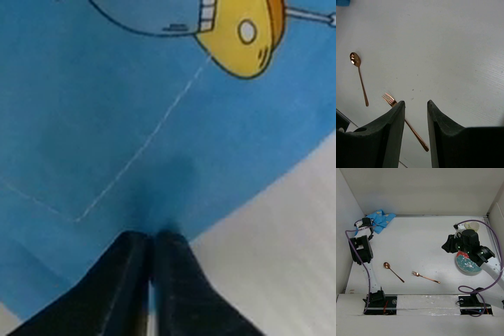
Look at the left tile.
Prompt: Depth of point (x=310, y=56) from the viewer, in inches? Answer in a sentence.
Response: The camera is separated from point (x=310, y=56) by 5.2 inches.

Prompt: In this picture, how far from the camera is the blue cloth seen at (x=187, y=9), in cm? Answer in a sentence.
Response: The camera sees the blue cloth seen at (x=187, y=9) at a depth of 13.3 centimeters.

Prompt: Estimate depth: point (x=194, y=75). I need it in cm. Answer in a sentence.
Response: Point (x=194, y=75) sits 13.6 centimeters from the camera.

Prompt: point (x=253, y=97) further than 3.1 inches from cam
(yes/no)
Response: yes

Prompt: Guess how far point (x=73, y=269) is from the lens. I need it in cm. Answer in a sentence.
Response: Along the camera's viewing axis, point (x=73, y=269) is 14.7 centimeters out.

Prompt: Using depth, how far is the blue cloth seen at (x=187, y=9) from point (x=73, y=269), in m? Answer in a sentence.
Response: Measured in 3D, the distance from the blue cloth seen at (x=187, y=9) to point (x=73, y=269) is 0.060 meters.

